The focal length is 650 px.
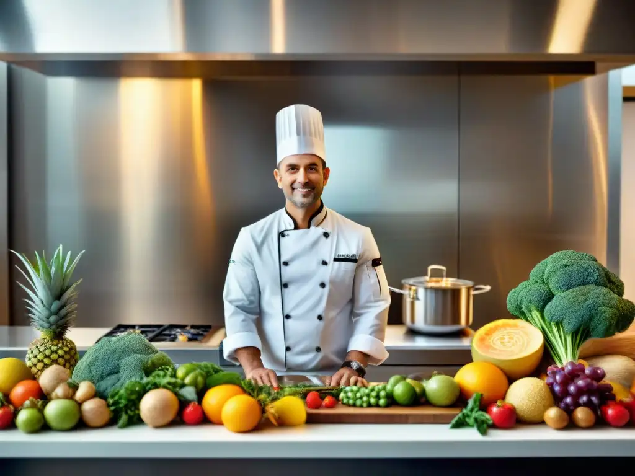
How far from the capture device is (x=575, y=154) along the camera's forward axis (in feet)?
10.8

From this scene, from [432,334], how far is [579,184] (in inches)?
44.4

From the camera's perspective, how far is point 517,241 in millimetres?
3322

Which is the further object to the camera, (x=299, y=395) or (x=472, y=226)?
(x=472, y=226)

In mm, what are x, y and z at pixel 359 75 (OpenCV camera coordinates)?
(209, -811, 3268)

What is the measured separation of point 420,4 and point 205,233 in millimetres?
1549

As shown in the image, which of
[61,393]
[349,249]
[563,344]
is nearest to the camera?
[61,393]

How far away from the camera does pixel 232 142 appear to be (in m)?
3.29

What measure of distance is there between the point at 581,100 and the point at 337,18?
4.94 ft

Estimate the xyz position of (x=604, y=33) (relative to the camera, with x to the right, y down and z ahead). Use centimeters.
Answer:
(107, -76, 243)

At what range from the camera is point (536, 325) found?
1.63 m

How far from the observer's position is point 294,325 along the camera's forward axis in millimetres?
2246

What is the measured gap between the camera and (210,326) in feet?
10.5

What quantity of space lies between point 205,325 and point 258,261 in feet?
3.61

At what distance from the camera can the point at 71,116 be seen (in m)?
3.28

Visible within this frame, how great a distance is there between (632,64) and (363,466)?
6.65ft

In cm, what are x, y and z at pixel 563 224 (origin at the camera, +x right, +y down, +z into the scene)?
(125, -7, 331)

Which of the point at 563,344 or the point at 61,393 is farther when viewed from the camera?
the point at 563,344

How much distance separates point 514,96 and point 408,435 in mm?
2400

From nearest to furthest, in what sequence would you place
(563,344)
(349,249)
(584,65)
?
(563,344)
(349,249)
(584,65)

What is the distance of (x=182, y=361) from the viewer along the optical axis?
2.70m

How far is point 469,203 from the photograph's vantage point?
331cm

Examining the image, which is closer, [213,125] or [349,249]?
[349,249]
